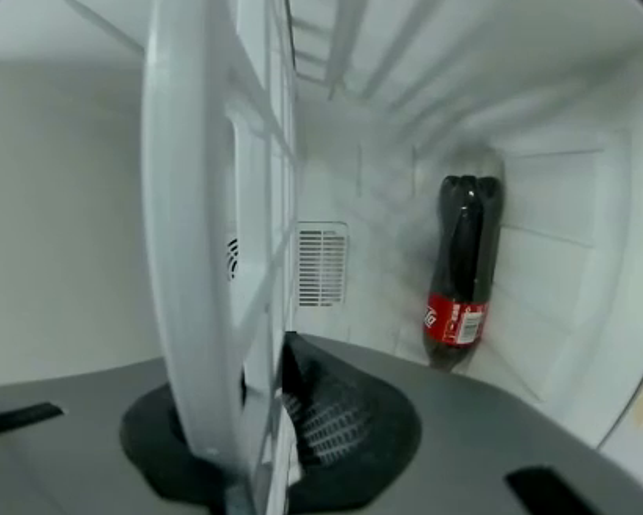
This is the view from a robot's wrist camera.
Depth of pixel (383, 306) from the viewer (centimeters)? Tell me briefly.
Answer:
Looking through the camera, pixel (383, 306) is about 27.0 centimeters away.
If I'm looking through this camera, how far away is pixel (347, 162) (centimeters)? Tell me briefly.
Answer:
The distance between the lens and pixel (347, 162) is 22.4 centimeters.
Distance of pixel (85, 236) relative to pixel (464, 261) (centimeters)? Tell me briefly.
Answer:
The distance from pixel (464, 261) to pixel (85, 236) is 34.0 centimeters.
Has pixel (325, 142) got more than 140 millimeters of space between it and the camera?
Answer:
Yes.
